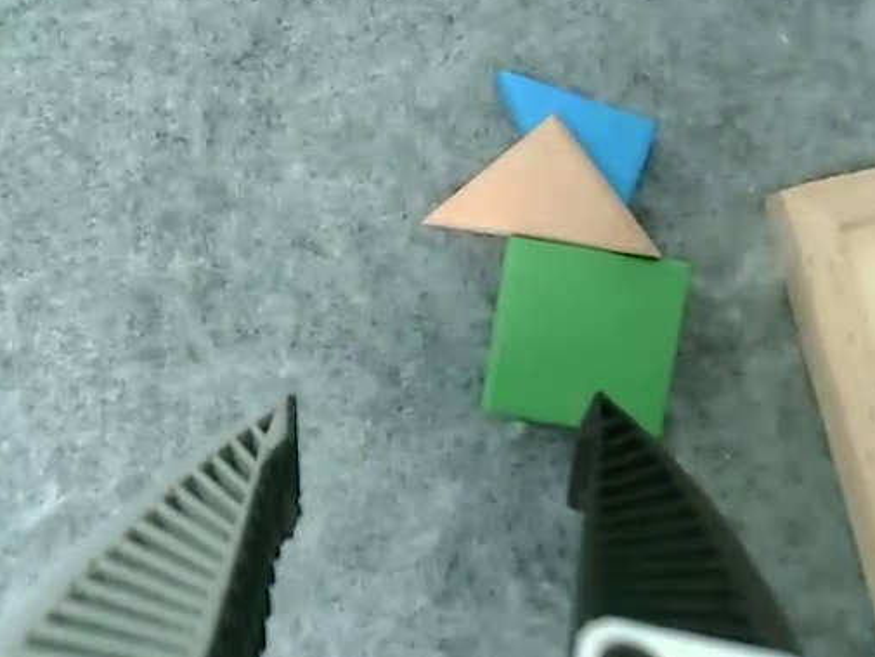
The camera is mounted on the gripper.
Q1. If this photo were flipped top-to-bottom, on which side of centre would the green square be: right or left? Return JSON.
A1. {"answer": "right"}

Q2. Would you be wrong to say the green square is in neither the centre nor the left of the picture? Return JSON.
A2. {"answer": "no"}

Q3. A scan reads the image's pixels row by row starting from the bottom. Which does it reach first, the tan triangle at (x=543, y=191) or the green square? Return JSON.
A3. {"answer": "the green square"}

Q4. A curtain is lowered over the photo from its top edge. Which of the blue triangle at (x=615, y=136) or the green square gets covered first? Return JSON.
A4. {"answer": "the blue triangle"}

